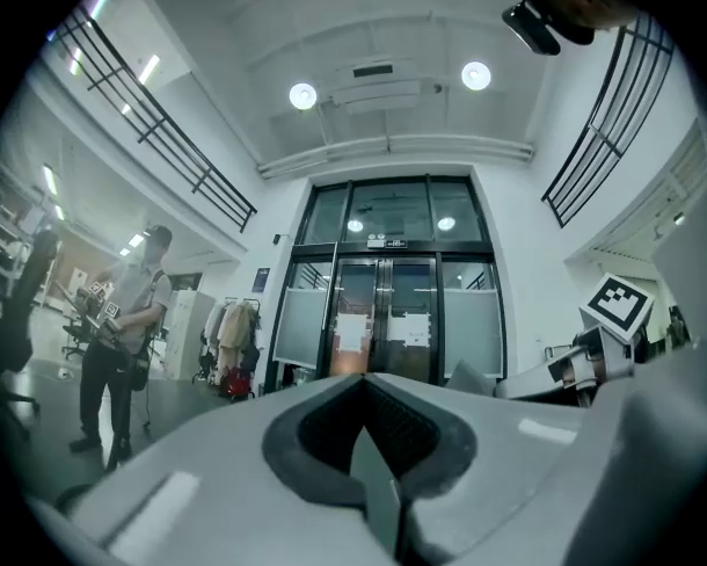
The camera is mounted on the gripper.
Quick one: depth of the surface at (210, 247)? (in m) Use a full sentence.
The depth of the surface at (210, 247) is 2.95 meters.

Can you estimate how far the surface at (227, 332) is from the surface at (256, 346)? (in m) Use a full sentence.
Between the surface at (256, 346) and the surface at (227, 332), the distance is 0.44 meters.

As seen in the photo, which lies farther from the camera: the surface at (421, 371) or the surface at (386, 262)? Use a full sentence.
Of the surface at (421, 371) and the surface at (386, 262), the more remote from the camera is the surface at (386, 262).

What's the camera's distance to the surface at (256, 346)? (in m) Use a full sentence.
The z-distance from the camera to the surface at (256, 346) is 2.14 meters.

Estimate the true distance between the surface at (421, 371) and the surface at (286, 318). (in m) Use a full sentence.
The actual distance between the surface at (421, 371) and the surface at (286, 318) is close to 2.19 meters.

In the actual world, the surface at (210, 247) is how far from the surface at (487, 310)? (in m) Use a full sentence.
A string stretched from the surface at (210, 247) to the surface at (487, 310) would measure 4.92 meters.

